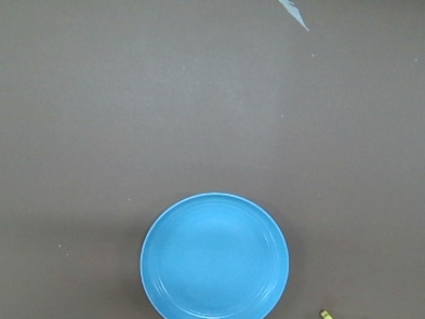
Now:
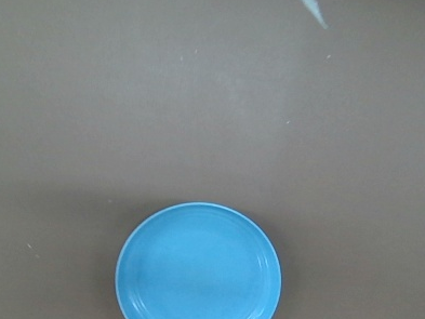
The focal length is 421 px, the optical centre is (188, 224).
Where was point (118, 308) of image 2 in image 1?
[143, 296]
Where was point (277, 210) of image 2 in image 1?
[279, 195]
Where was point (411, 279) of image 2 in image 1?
[406, 248]
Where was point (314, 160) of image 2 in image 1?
[308, 148]
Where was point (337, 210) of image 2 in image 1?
[333, 190]
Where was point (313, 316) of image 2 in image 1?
[320, 289]
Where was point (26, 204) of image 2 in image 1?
[54, 208]
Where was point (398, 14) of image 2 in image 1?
[371, 13]
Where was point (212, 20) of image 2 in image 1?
[208, 31]
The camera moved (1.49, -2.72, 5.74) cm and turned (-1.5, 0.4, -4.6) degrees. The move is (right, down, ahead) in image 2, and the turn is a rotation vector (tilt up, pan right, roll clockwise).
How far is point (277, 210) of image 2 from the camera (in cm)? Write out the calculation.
In image 1: (279, 195)
Lens distortion: small
With the camera's turn undone = (279, 195) rotated by (1.5, -0.4, 4.6) degrees = (279, 191)
Parallax in y = 191 − 210 = -19 px
Pixels from centre = 191 − 224 = -33 px
Depth = (focal length × move down − pixels from centre × move ahead) ÷ parallax = (421 × (-2.72) − (-33) × 5.74) ÷ (-19) = (-1145.12 − (-189.42)) ÷ (-19) = -955.7 ÷ (-19) = 50.3 cm
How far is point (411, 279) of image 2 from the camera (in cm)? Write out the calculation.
In image 1: (406, 248)
Lens distortion: small
With the camera's turn undone = (406, 248) rotated by (1.5, -0.4, 4.6) degrees = (400, 254)
Parallax in y = 254 − 279 = -25 px
Pixels from centre = 254 − 224 = 30 px
Depth = (focal length × move down − pixels from centre × move ahead) ÷ parallax = (421 × (-2.72) − 30 × 5.74) ÷ (-25) = (-1145.12 − 172.2) ÷ (-25) = -1317.32 ÷ (-25) = 52.7 cm
